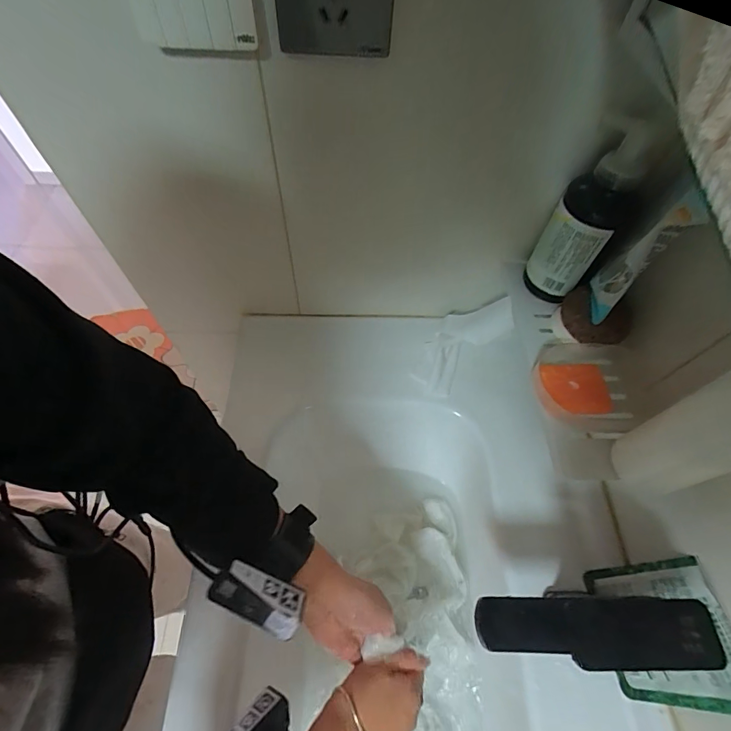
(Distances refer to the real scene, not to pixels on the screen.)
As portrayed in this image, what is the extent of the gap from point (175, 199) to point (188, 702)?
531mm

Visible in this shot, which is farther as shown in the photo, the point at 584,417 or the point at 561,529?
the point at 561,529

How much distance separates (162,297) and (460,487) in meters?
0.52

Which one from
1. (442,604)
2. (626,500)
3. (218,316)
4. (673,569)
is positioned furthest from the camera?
(218,316)

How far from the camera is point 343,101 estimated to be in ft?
1.33

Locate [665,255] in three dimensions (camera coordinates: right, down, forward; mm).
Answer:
(292, -107, 383)

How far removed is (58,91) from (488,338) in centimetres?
52.0

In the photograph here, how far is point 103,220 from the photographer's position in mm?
507

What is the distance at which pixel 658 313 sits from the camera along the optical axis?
0.40 m

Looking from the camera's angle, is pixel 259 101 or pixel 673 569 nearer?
pixel 259 101

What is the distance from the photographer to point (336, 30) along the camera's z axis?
0.31 meters

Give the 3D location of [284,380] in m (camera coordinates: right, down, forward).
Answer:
(-0.113, 0.021, 0.548)

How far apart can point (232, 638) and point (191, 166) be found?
0.49m

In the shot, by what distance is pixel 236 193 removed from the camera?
1.404ft

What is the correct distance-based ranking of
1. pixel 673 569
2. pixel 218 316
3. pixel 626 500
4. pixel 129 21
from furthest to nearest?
pixel 218 316 > pixel 626 500 > pixel 673 569 > pixel 129 21

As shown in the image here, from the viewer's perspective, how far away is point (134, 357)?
29.1 centimetres

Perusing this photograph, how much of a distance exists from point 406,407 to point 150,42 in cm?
45.1

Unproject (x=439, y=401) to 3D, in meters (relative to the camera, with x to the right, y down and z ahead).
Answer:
(0.102, 0.050, 0.547)

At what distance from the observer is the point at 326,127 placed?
0.47m

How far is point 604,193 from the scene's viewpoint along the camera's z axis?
372 mm

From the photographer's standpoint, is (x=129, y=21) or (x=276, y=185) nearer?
(x=129, y=21)

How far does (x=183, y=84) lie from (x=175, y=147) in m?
0.08

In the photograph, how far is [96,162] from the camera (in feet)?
1.43
